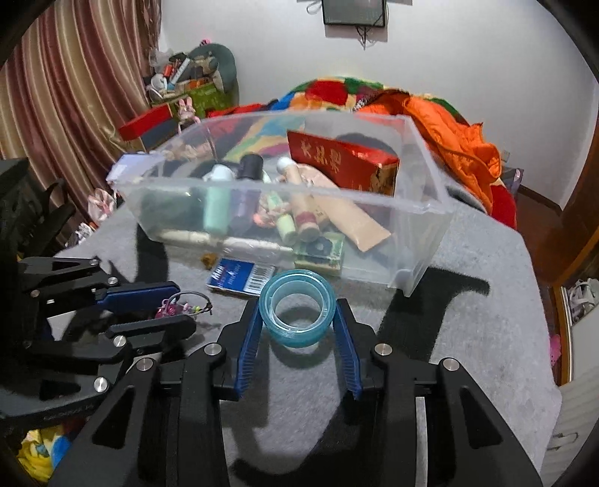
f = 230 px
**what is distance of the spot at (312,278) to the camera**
0.121 m.

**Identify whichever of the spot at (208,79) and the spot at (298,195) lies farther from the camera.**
The spot at (208,79).

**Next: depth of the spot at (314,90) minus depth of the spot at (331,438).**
0.597 m.

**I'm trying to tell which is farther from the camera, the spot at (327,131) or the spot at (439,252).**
The spot at (327,131).

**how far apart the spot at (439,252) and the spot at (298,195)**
0.126 m.

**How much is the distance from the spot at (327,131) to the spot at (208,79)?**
1.823 m.

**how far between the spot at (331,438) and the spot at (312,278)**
0.090 m.

